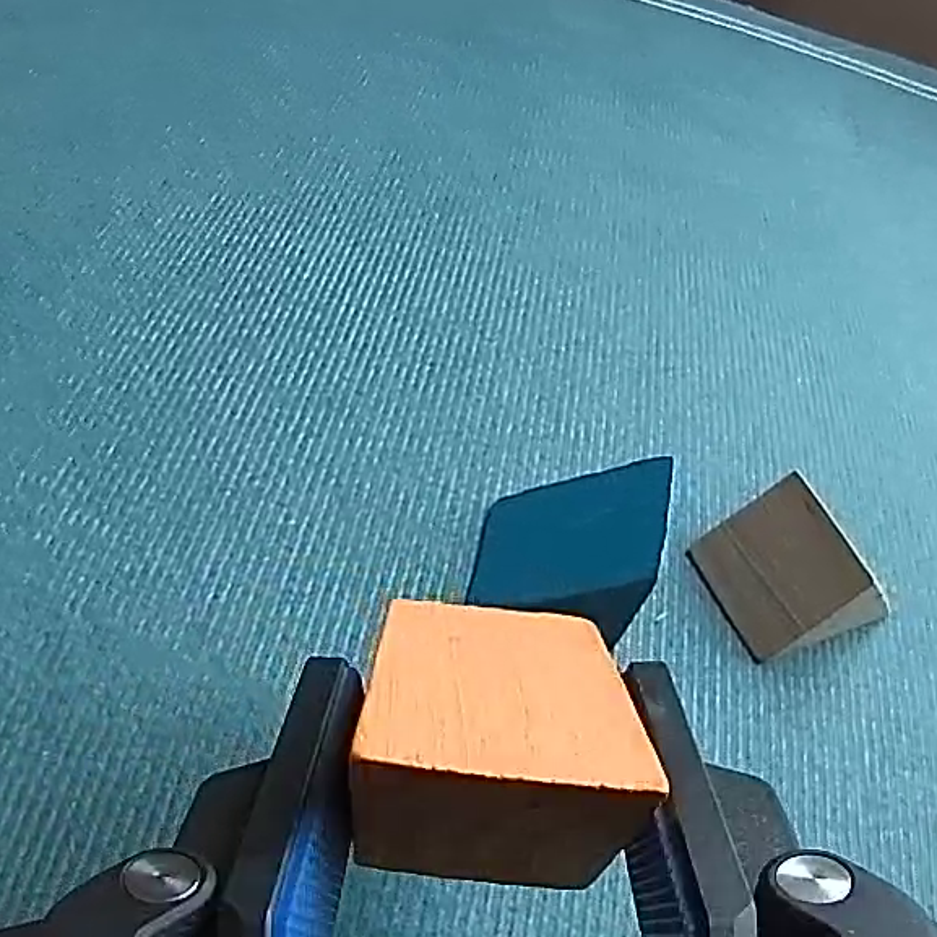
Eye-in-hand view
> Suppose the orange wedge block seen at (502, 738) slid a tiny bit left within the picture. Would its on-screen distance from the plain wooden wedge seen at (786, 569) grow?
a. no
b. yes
b. yes
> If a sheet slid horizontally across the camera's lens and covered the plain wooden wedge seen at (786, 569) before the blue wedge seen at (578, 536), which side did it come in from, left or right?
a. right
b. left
a. right
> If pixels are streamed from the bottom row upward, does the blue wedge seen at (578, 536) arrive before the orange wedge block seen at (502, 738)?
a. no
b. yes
a. no
